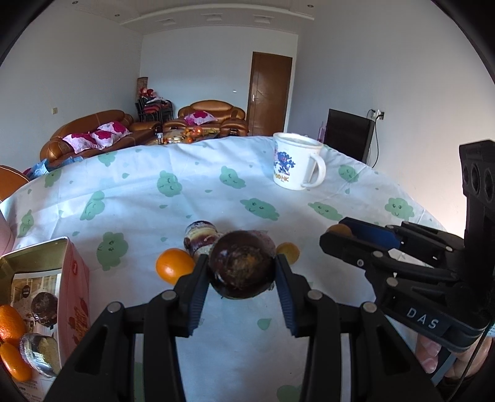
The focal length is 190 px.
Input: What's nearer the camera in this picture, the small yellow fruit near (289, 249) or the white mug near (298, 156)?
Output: the small yellow fruit
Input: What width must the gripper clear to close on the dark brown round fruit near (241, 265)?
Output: 3.9 cm
